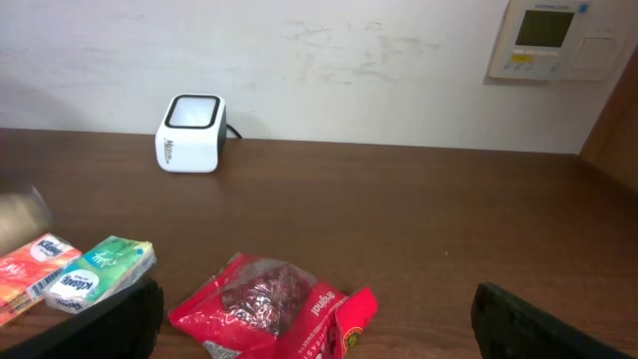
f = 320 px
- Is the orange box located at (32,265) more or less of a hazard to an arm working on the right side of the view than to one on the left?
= less
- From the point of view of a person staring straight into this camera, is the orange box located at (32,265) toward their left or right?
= right
